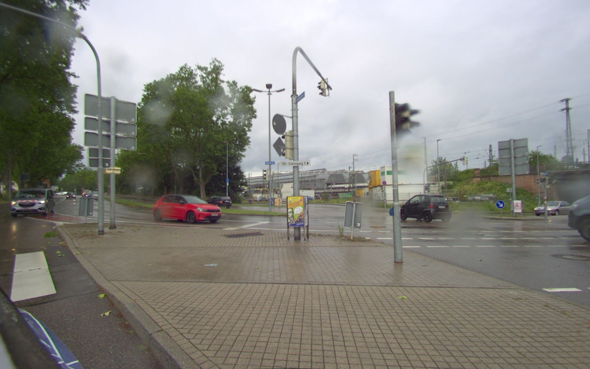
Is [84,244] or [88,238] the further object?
[88,238]

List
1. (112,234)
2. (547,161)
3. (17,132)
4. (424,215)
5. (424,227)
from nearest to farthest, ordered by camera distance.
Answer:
(112,234)
(424,227)
(424,215)
(17,132)
(547,161)

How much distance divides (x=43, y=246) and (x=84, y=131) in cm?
474

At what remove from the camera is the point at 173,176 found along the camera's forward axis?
64.9 metres

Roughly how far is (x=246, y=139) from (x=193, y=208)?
3387cm

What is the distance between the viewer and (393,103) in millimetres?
6383

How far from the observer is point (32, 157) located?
184 ft

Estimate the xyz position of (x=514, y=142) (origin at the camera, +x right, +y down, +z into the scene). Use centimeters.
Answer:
(1694, -302, 2316)

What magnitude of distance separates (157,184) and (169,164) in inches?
369

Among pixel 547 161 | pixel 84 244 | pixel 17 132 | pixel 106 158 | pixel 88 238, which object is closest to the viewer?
pixel 84 244

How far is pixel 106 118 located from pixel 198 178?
37.3 m

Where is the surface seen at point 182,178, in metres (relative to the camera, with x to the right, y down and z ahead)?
(-19.47, -0.80, 55.50)

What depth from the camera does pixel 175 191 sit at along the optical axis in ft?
196

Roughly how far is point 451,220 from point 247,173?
40262 millimetres

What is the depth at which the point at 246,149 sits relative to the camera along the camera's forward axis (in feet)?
163

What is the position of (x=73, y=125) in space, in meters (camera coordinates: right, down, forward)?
(-33.88, -8.82, 47.98)

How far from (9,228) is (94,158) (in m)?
5.66

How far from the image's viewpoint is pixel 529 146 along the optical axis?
22.3 meters

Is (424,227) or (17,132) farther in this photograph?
(17,132)

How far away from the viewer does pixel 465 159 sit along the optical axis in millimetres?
32031

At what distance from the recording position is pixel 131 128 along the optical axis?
11.8 m

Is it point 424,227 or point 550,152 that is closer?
point 424,227

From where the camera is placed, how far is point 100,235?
897cm
